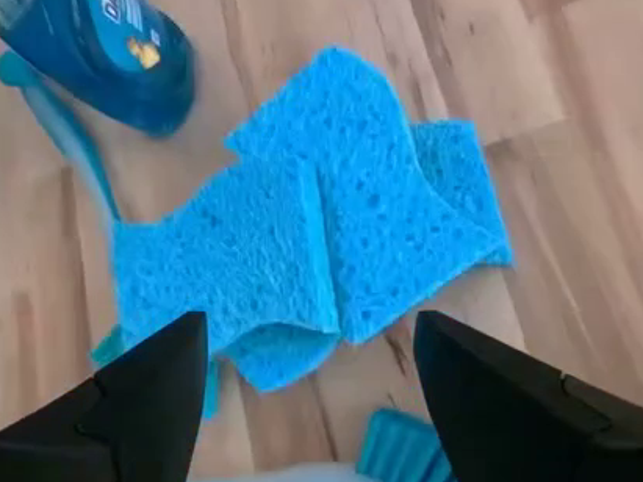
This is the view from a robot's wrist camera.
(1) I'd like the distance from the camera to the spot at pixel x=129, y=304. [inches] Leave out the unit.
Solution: 8.6
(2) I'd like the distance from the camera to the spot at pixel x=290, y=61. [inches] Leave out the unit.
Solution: 10.8
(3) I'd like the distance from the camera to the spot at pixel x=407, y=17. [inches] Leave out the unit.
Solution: 10.1
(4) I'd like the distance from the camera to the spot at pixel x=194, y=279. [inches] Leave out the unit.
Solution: 8.0
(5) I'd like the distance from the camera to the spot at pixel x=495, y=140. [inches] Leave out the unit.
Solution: 9.3
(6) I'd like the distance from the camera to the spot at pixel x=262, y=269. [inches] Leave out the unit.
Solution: 7.5
